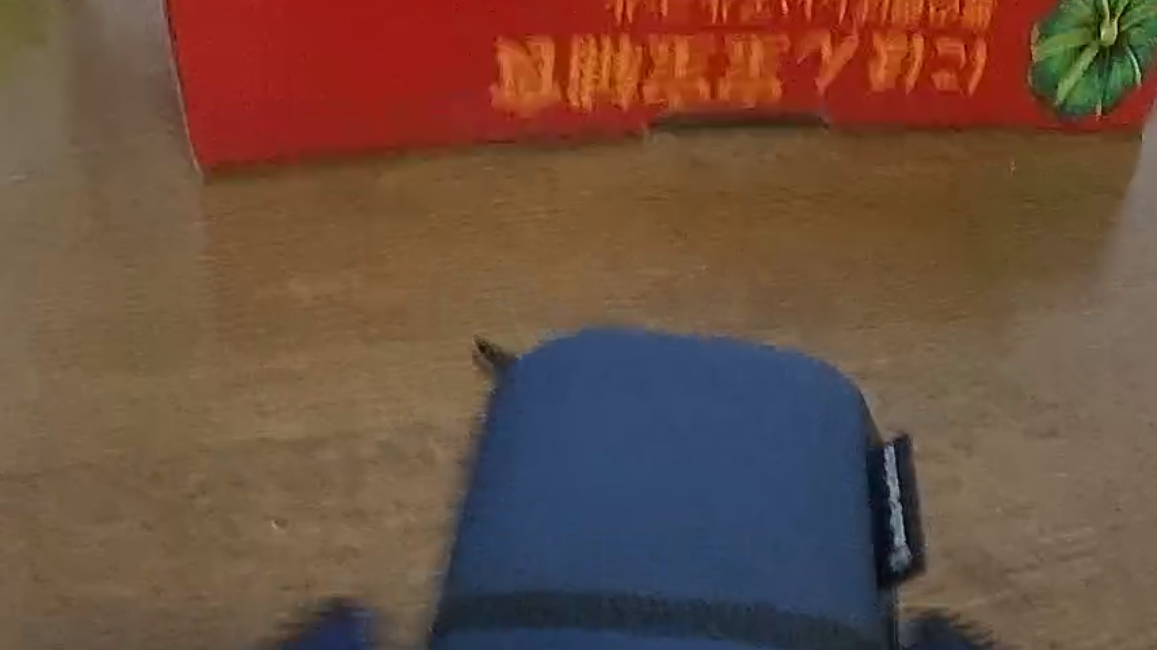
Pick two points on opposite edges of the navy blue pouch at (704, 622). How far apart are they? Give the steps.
Real size: about 6.5 cm
Opposite edges: (437, 613), (892, 630)
Apparent size = sqrt((892 - 437)^2 + (630 - 613)^2) = 455 px
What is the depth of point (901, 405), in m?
0.215
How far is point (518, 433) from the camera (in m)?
0.166
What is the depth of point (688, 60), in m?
0.276
